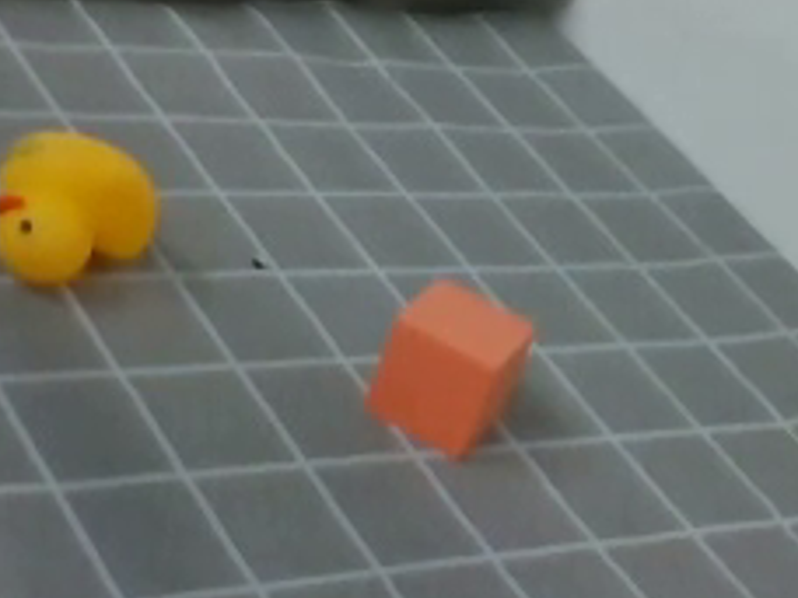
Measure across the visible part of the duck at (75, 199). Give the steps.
Real span ~ 4.6 cm
Edge pixels: (75, 134), (75, 278)
Apparent span = 278 - 134 = 144 px
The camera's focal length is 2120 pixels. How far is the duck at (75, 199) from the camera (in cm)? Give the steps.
Depth = focal length * real span / apparent span = 2120 * 4.6 / 144 = 67.7 cm
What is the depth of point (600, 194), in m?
0.811
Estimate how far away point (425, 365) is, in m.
0.639
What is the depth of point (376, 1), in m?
0.905
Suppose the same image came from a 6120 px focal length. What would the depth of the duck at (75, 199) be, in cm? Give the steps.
Depth = focal length * real span / apparent span = 6120 * 4.6 / 144 = 195.5 cm
